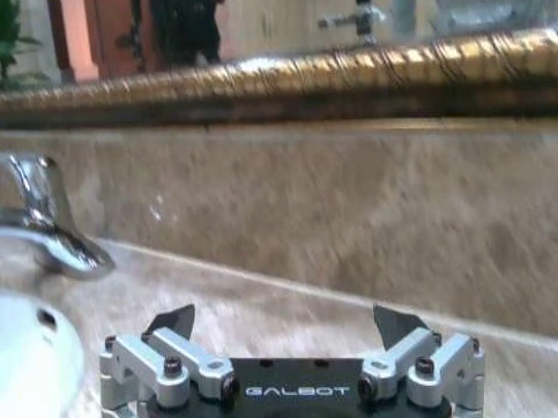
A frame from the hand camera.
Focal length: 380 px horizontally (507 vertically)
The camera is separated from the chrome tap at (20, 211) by 44.3 cm.
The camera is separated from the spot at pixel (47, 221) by 46.1 cm.
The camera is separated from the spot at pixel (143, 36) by 144.9 cm.
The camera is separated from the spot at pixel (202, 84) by 39.7 cm.
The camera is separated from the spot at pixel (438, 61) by 28.6 cm.
